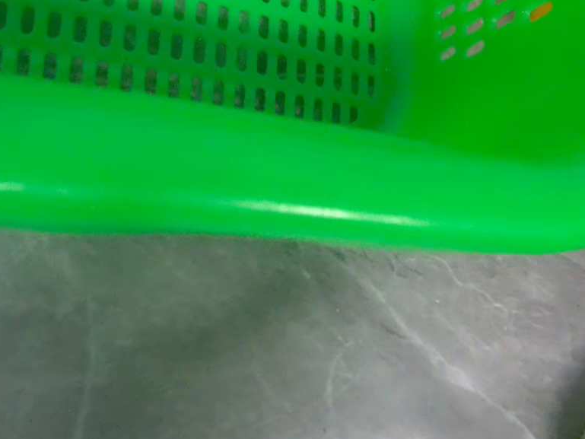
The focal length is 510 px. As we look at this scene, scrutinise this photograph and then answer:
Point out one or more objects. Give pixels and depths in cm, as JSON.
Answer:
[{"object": "green basket", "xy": [197, 193], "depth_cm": 6.6}]

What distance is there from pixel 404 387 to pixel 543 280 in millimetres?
69

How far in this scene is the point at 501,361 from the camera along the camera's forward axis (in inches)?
6.87

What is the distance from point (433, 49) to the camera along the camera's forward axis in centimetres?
17.3

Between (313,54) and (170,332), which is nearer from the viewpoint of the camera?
(170,332)

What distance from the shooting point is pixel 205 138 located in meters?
0.068

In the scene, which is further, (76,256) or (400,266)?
(400,266)

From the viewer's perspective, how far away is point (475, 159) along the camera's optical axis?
7.8cm

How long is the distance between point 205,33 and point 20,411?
111 mm

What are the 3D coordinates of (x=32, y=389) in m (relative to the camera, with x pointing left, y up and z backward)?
(0.065, -0.040, -0.139)

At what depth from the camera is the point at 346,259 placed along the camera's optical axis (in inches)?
6.53

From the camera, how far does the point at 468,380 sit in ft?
0.559

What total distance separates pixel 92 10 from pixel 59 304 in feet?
0.261

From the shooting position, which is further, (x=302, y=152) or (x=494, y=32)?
(x=494, y=32)

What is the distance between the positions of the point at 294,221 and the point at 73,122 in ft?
0.096

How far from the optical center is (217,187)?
6.7 cm

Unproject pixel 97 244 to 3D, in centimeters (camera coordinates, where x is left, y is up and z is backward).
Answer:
(5.3, -0.6, -14.8)

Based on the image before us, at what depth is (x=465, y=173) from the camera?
0.249 feet
